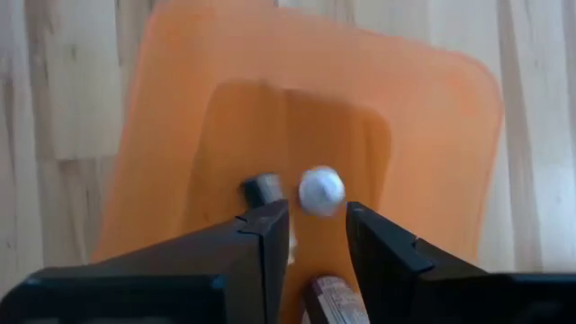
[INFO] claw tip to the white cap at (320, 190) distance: 4.8 cm.
